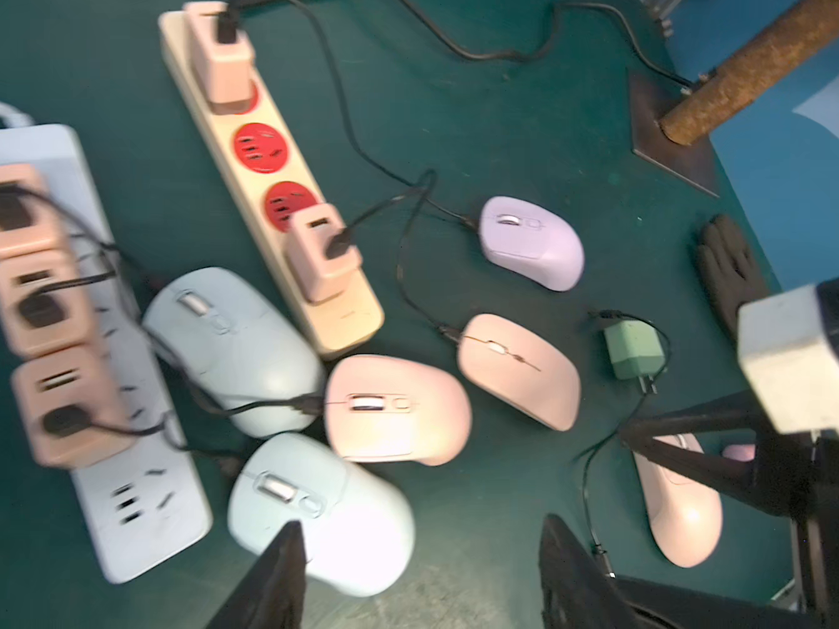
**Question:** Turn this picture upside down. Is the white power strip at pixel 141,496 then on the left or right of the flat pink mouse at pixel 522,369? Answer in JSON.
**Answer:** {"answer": "right"}

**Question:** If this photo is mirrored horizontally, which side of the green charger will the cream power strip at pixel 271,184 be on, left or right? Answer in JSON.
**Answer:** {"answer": "right"}

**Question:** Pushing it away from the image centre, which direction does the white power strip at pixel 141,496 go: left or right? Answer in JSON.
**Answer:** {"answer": "left"}

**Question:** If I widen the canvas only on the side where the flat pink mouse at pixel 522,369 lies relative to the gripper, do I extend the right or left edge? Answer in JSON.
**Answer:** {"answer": "right"}

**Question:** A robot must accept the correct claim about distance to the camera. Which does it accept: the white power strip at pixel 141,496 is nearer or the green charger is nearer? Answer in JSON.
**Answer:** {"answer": "the white power strip is nearer"}

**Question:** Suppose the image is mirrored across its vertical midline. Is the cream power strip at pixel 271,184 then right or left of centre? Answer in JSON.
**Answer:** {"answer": "right"}

